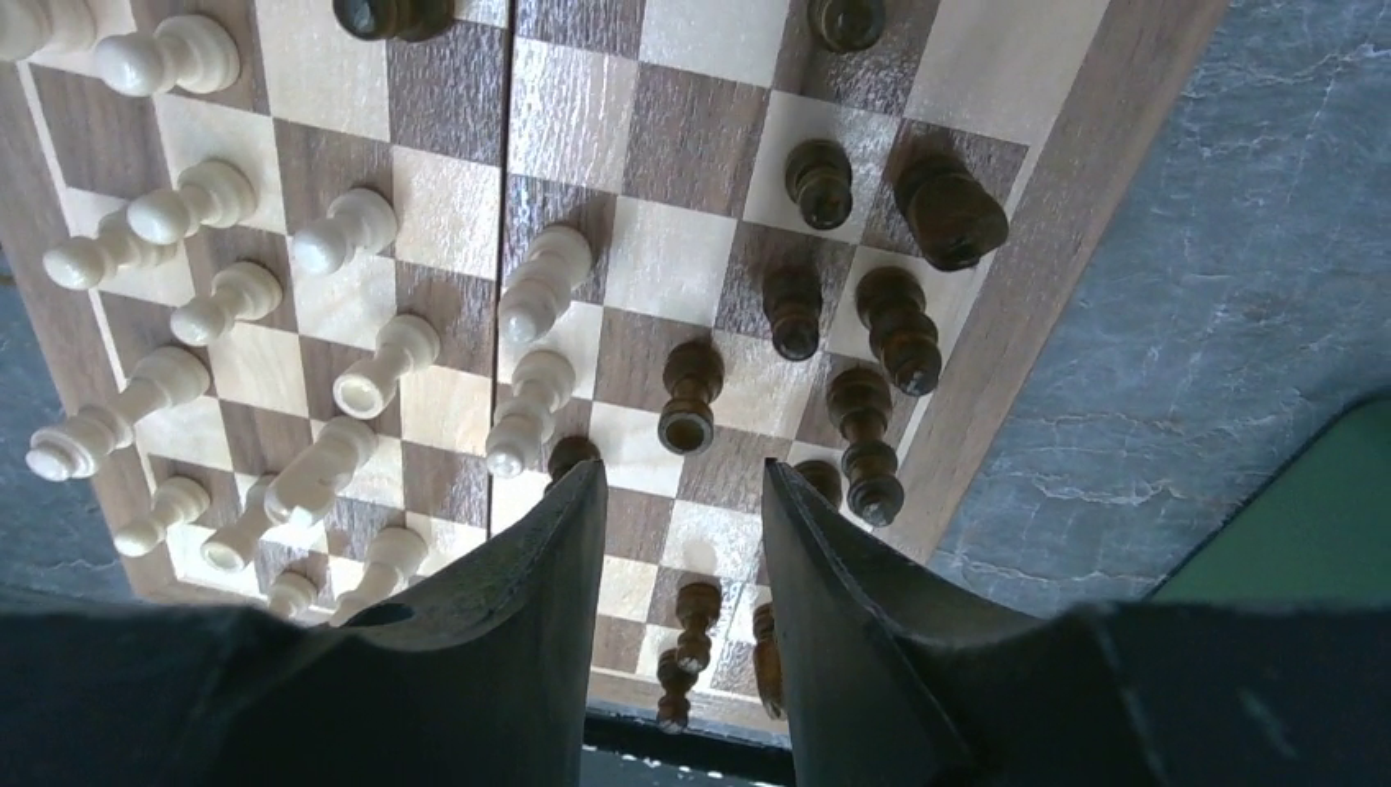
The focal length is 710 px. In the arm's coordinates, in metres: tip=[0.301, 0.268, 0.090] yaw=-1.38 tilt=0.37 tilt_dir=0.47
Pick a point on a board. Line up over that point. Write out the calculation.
Board: pixel (611, 115)
Spot straight below the gripper: (693, 421)
Gap right in the picture ≈ -0.022 m
Gap up in the picture ≈ 0.064 m
Picture right, in the arm's axes = (cos(yaw), sin(yaw)) = (cos(-1.38), sin(-1.38)) = (0.190, -0.982)
Picture up, in the arm's axes = (-sin(yaw), cos(yaw)) = (0.982, 0.190)
Move = gap right · picture right + gap up · picture up = -0.022 · (0.190, -0.982) + 0.064 · (0.982, 0.190) = (0.059, 0.034) m
Goal = tip + move = (0.301, 0.268) + (0.059, 0.034) = (0.360, 0.302) m
Length of the move = √(0.059² + 0.034²) = 0.068 m
Lined up to begin with (within 0.02 m)? 0.068 ≥ 0.02, so no
